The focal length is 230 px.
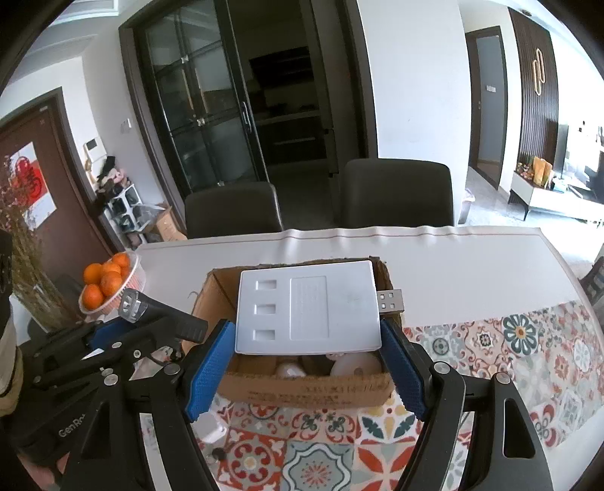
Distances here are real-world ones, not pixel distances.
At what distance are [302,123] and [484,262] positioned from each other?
122.66 inches

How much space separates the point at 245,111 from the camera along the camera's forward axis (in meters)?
1.197

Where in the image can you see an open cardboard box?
[302, 389]

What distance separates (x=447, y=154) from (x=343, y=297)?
146.2 centimetres

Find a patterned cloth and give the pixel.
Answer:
(510, 347)

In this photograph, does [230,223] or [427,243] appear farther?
[230,223]

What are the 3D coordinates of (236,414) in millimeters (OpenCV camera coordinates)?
(-106, 237, 288)

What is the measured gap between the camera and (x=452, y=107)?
35.69 inches

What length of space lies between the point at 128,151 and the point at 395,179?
1.924 meters

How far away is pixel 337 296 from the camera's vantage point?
116 millimetres

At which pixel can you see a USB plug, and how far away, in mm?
[390,301], 115 mm

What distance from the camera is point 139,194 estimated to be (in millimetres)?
1576

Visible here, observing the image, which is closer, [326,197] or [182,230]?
[182,230]

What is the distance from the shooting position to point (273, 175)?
3058mm

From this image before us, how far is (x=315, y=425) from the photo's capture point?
26.5cm

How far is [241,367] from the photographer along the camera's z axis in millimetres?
342

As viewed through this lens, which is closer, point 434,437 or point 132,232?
point 434,437

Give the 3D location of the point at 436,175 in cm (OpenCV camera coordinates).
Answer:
(41.7, -26.8, 62.2)

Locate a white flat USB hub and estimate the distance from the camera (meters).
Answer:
(307, 305), 0.116 meters

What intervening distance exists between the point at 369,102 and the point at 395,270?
40.51 inches

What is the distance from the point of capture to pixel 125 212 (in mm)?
1464
